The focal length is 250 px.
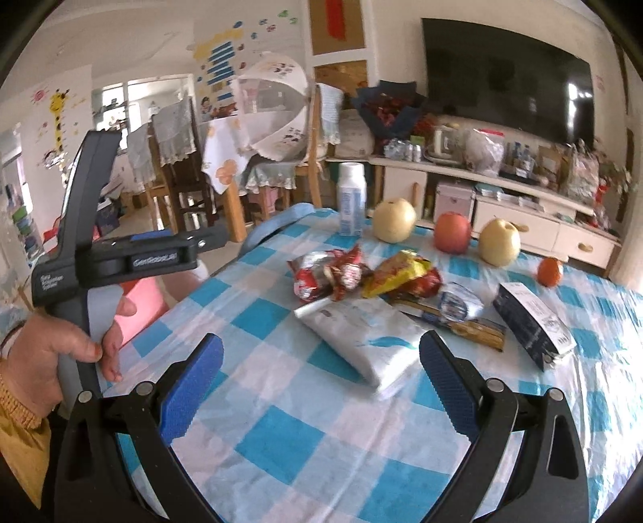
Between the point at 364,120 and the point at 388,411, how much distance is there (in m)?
1.505

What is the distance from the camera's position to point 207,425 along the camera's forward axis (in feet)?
0.551

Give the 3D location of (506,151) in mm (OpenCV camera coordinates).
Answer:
(1131, -705, 1091)

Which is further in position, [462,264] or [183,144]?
[183,144]

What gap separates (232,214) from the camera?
1392 mm

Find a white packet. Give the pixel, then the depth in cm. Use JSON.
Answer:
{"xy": [362, 334], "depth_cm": 23.2}

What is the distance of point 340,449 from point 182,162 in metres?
1.564

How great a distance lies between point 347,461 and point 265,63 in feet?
5.104

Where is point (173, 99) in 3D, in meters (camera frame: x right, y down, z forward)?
(-2.890, -3.219, 3.309)

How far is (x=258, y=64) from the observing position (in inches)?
38.62

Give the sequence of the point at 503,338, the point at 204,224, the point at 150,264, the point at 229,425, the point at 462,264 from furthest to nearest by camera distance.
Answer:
the point at 204,224 > the point at 462,264 > the point at 503,338 > the point at 229,425 > the point at 150,264

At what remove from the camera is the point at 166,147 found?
1.108m

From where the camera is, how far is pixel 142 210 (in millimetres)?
2662

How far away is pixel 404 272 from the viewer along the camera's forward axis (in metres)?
0.277

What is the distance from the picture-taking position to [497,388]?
62 mm

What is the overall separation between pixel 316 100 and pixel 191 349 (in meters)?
1.336

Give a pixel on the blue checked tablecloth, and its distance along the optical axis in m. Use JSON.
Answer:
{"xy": [289, 439], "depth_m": 0.164}

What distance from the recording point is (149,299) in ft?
0.951

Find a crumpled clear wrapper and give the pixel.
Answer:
(458, 304)

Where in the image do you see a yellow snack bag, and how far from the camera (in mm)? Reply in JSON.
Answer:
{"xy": [398, 274], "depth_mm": 279}

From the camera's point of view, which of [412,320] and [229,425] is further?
[412,320]

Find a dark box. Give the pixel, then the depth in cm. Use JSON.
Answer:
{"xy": [531, 322], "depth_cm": 20.4}
